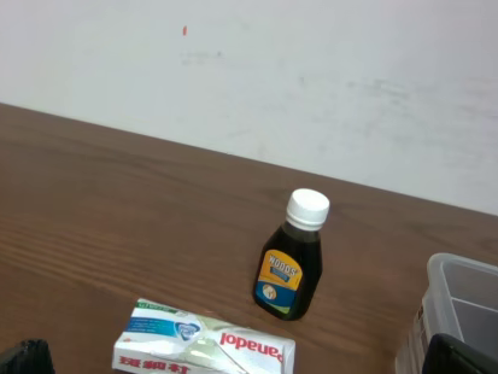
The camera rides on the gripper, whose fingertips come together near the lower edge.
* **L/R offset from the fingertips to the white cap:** Right: 0.056m
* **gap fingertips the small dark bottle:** 0.225m
